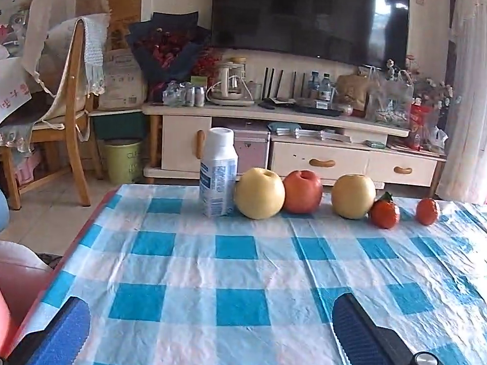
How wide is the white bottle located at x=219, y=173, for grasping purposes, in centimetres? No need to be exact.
6 cm.

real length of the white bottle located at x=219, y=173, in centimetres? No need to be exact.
14 cm.

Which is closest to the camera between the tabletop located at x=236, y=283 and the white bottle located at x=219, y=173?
The tabletop.

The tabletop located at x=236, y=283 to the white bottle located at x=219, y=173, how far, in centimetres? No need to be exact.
17 cm.

